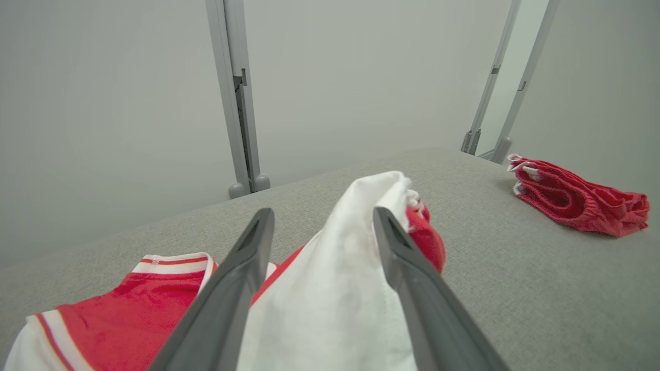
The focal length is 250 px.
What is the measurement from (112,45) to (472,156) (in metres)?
0.69

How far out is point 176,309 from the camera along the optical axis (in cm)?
19.3

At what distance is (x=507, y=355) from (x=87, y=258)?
1.312 feet

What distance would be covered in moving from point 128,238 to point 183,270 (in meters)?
0.13

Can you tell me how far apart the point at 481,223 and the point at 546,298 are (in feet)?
0.35

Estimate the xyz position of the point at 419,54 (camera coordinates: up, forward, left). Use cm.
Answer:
(43.5, 75.6, -27.6)

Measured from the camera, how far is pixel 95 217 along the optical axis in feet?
1.60

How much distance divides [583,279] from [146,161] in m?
0.69

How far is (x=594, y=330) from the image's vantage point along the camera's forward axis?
19.7cm

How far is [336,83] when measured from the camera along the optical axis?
0.66 metres

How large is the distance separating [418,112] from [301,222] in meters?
0.76

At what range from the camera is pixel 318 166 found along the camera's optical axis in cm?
76.8

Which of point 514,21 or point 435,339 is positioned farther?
point 514,21

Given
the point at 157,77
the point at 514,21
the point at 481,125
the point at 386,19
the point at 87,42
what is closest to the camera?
the point at 87,42

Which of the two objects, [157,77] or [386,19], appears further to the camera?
[386,19]

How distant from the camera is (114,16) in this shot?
14.72 inches

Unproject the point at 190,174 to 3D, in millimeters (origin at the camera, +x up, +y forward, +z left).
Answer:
(48, 557, 308)

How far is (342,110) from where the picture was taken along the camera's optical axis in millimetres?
713

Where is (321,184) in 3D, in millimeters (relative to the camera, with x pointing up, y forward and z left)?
(20, 402, 12)

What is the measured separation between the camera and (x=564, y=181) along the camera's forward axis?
1.028ft

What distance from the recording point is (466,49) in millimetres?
851

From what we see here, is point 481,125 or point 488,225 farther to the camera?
point 481,125

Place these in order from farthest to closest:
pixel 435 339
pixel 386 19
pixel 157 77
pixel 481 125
pixel 481 125, pixel 386 19, pixel 157 77, pixel 435 339
